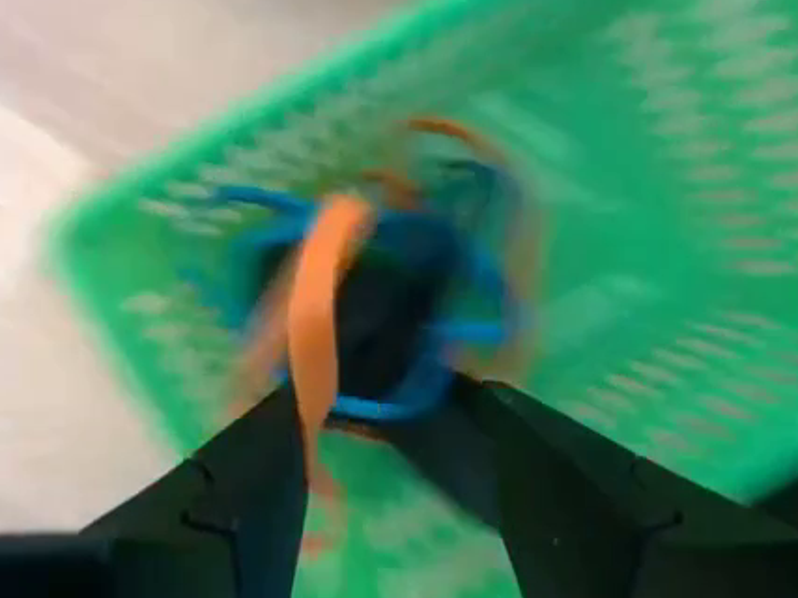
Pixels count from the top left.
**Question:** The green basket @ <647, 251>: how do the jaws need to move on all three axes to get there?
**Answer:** Should be 0.075 meters right, 0.009 meters up and 0.070 meters forward.

